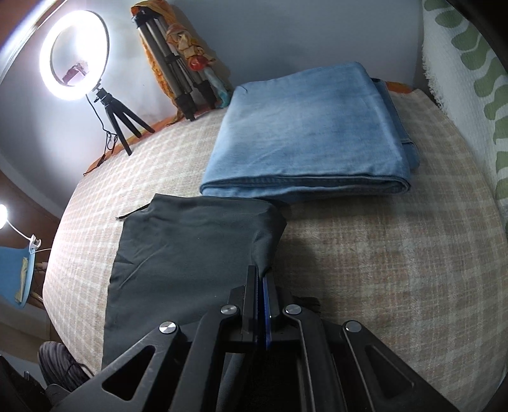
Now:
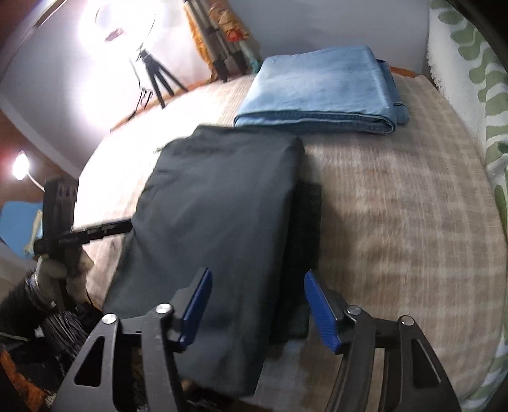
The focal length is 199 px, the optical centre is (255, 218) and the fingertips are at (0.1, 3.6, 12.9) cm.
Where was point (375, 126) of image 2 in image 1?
[385, 189]
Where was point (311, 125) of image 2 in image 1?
[301, 195]
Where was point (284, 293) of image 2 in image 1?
out of view
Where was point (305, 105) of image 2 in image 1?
[291, 161]
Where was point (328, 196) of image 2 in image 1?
[328, 308]
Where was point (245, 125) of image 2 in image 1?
[213, 197]
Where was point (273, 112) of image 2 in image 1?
[248, 178]
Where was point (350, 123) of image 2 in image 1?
[354, 188]
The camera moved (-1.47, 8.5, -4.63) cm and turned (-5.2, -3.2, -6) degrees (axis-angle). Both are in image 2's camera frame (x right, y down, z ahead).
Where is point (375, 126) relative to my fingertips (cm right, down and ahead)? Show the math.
Match in image 1: (385, 189)
Lens distortion: too large to triangulate
Depth: about 19.1 cm
Right of the camera: about 14.8 cm
Down from the camera: about -11.3 cm
Offset = (right, down, depth) - fingertips = (14.8, -11.3, 19.1) - (0.1, 3.6, 12.9) = (14.7, -14.9, 6.2) cm
Would the fingertips close on that exact spot? no
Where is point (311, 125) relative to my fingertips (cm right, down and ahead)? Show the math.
Match in image 1: (301, 195)
Lens distortion: too large to triangulate
Depth: about 22.4 cm
Right of the camera: about 7.1 cm
Down from the camera: about -11.9 cm
Offset = (right, down, depth) - fingertips = (7.1, -11.9, 22.4) - (0.1, 3.6, 12.9) = (7.0, -15.5, 9.5) cm
Would the fingertips close on that exact spot? no
